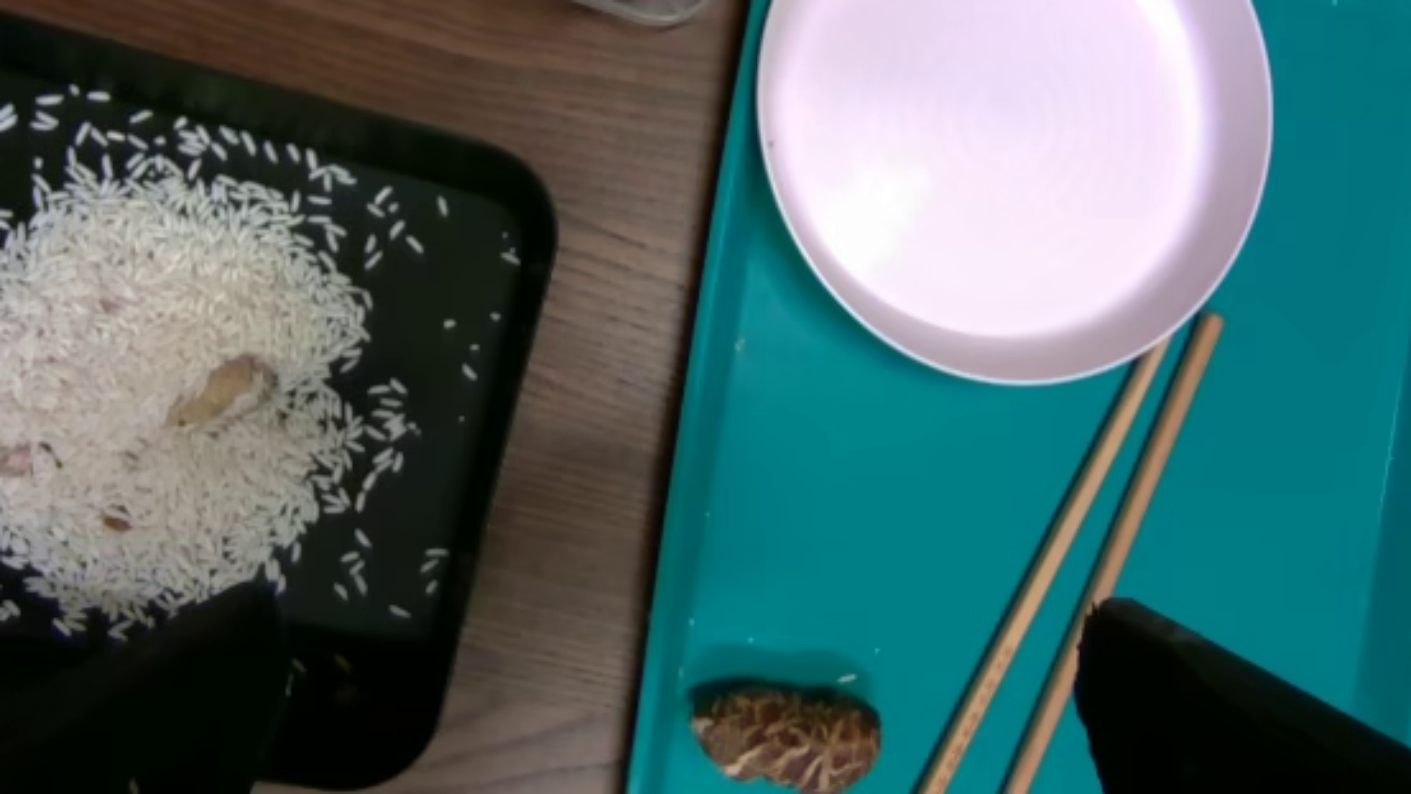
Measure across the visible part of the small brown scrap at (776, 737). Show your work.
Actual size ≈ 6.3 cm
Opposite edges: (691, 731), (879, 746)
Size in pixels = √((879 - 691)² + (746 - 731)²) = 189 px
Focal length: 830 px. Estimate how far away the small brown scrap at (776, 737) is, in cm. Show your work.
Distance = focal length × actual size / size in pixels = 830 × 6.3 / 189 = 27.7 cm
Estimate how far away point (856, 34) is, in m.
0.283
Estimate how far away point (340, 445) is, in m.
0.261
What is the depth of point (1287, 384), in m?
0.318
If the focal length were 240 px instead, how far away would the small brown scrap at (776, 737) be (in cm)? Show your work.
Distance = focal length × actual size / size in pixels = 240 × 6.3 / 189 = 8.0 cm
